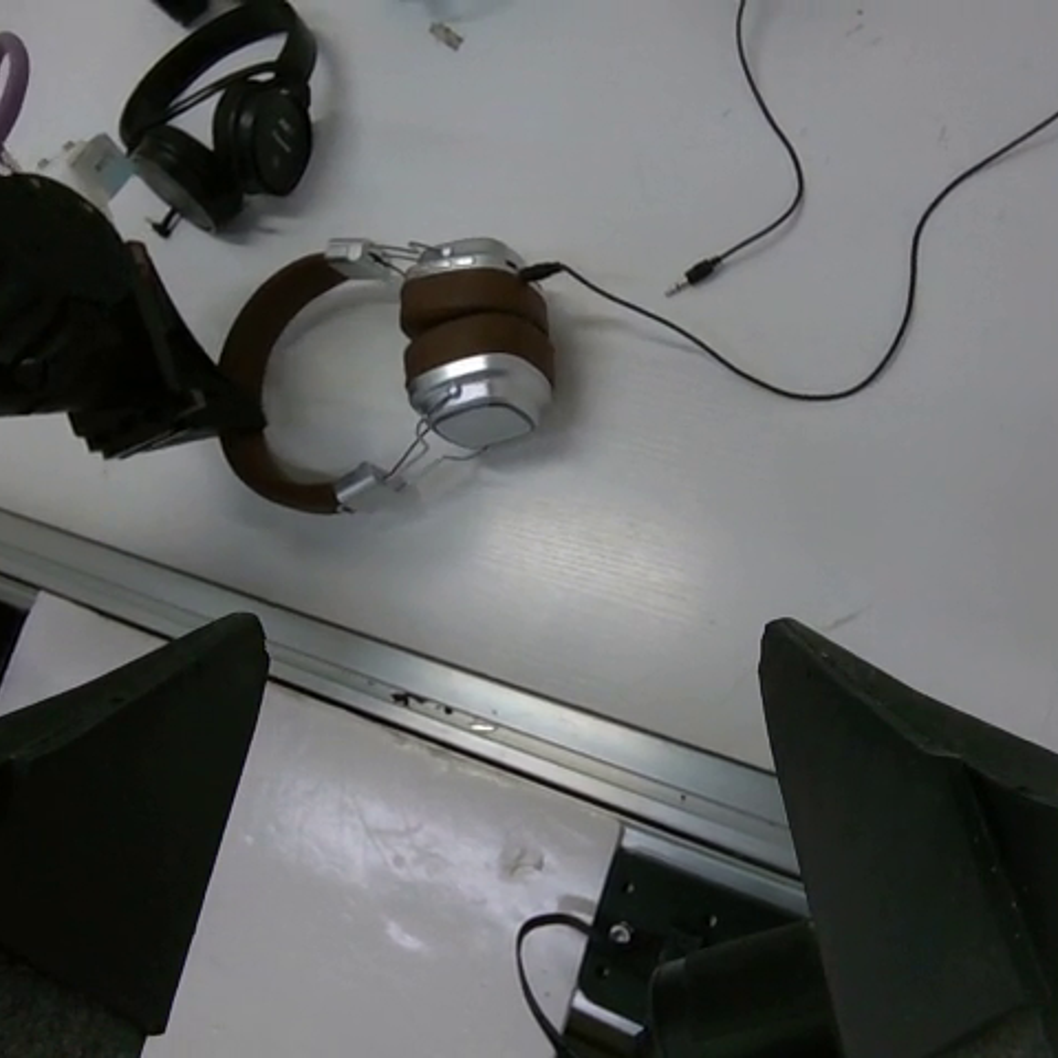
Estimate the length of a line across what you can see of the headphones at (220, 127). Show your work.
True size ~ 13.6 cm
Opposite edges: (149, 181), (316, 56)
Size in pixels = sqrt((316 - 149)**2 + (181 - 56)**2) = 209 px
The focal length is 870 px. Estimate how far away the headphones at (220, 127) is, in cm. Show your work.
Depth = focal length * true size / size in pixels = 870 * 13.6 / 209 = 56.6 cm
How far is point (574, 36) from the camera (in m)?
0.532
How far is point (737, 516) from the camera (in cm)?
43.7
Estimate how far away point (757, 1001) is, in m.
0.267
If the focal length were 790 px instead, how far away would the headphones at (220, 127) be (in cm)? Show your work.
Depth = focal length * true size / size in pixels = 790 * 13.6 / 209 = 51.4 cm
